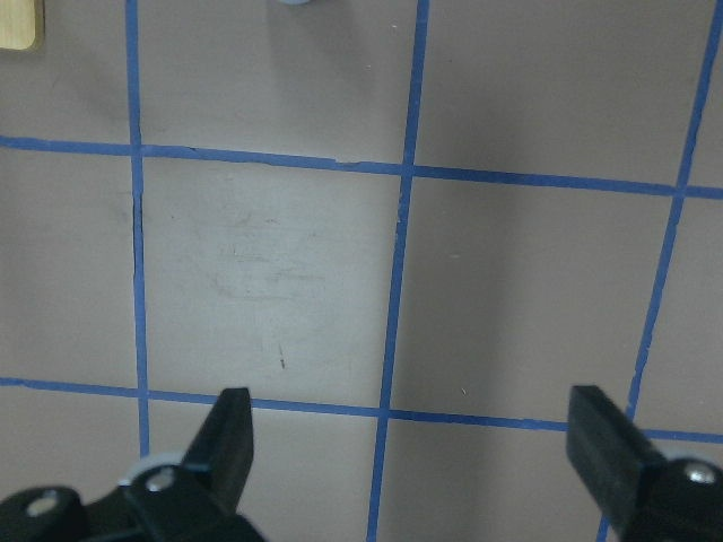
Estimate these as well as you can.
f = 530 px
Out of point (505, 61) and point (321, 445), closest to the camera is point (505, 61).
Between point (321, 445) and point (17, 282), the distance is 0.33 m.
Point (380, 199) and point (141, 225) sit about 0.22 m from each other.
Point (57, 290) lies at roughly 0.50 m from the camera.
